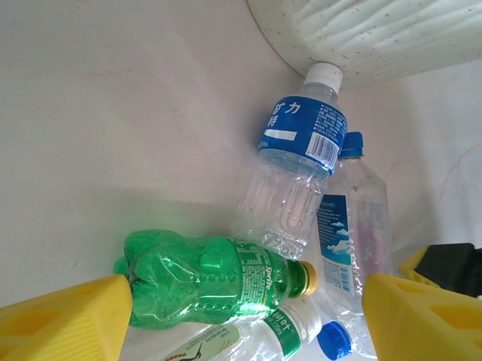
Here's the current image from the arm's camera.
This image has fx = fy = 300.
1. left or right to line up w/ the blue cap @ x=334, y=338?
right
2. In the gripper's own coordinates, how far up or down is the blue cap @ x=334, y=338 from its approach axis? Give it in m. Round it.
0.18 m down
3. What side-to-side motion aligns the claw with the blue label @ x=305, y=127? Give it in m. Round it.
0.04 m right
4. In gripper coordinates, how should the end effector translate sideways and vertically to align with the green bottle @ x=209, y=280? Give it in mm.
21 mm left / 62 mm down
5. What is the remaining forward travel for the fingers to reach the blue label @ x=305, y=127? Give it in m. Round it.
0.14 m
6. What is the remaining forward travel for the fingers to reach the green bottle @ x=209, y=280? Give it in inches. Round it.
3 in
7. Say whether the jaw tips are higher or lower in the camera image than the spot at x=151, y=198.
lower
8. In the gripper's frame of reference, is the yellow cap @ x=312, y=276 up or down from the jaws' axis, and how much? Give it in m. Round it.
0.11 m down
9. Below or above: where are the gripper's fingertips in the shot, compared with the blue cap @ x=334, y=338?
above
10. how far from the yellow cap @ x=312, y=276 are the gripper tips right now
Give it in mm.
175 mm
